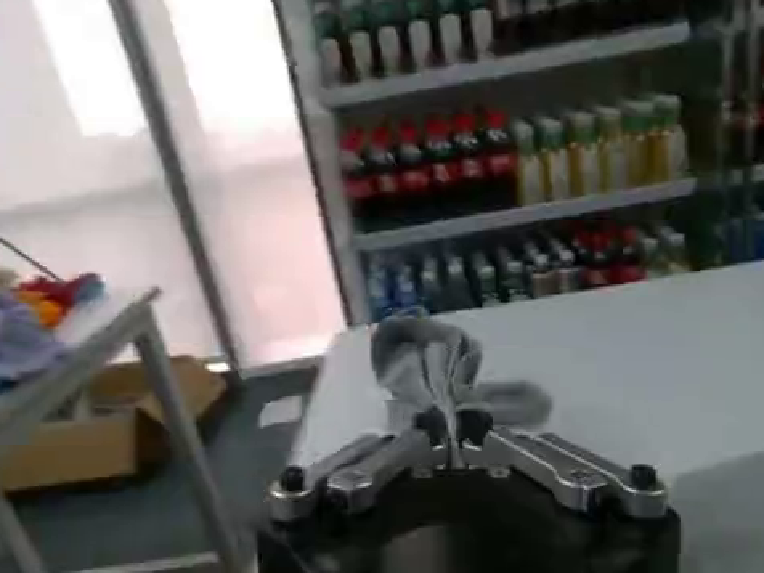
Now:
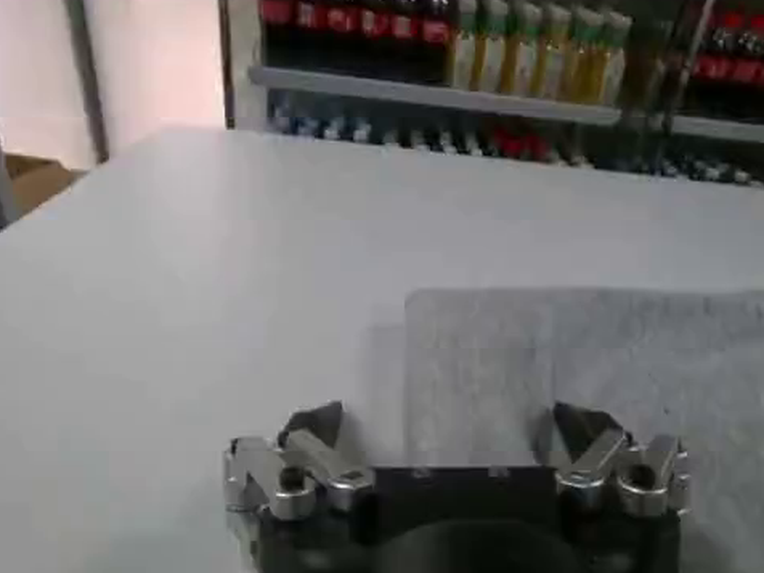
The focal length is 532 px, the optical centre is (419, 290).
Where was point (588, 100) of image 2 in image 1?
[658, 178]
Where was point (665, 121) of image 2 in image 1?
[744, 174]
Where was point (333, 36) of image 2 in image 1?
[412, 193]
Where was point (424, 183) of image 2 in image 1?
[580, 332]
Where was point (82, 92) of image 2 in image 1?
[202, 292]
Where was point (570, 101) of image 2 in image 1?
[642, 185]
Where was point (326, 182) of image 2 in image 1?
[497, 356]
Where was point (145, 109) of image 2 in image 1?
[254, 292]
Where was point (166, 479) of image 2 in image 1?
out of view
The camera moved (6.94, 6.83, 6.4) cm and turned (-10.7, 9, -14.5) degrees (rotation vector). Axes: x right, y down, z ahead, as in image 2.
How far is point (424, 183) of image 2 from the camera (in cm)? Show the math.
In image 1: (580, 332)
Lens distortion: small
With the camera's turn undone = (580, 332) rotated by (10.7, -9, 14.5) degrees = (490, 261)
Parallax in y = 261 − 183 = 78 px
Pixels from centre = 261 − 290 = -29 px
Depth = (focal length × move down − pixels from centre × move ahead) / parallax = (532 × 6.83 − (-29) × 6.4) / 78 = (3633.56 − (-185.6)) / 78 = 3819.16 / 78 = 49.0 cm
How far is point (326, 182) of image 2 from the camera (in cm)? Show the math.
In image 1: (497, 356)
Lens distortion: small
With the camera's turn undone = (497, 356) rotated by (10.7, -9, 14.5) degrees = (407, 264)
Parallax in y = 264 − 182 = 82 px
Pixels from centre = 264 − 290 = -26 px
Depth = (focal length × move down − pixels from centre × move ahead) / parallax = (532 × 6.83 − (-26) × 6.4) / 82 = (3633.56 − (-166.4)) / 82 = 3799.96 / 82 = 46.3 cm
